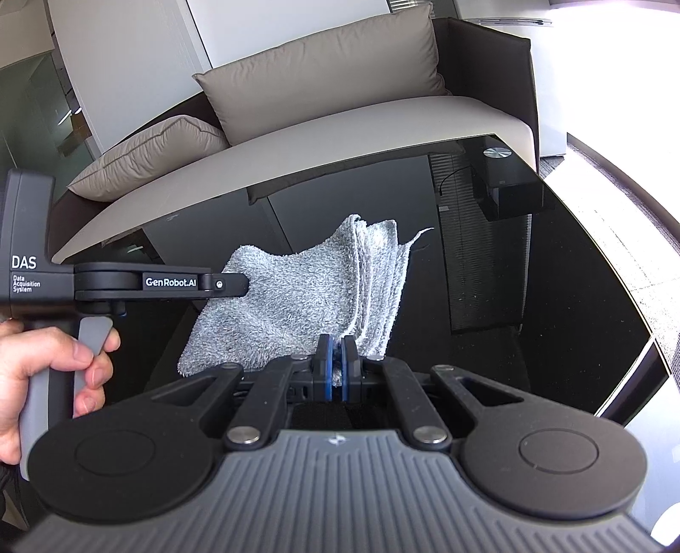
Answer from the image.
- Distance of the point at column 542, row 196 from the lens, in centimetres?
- ~26.0 cm
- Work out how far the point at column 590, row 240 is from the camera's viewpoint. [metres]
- ~0.196 m
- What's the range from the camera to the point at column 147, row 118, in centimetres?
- ~143.0 cm
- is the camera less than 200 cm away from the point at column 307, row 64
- yes
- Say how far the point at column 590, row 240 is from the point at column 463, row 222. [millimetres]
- ~118 mm
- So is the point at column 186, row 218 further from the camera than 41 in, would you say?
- no
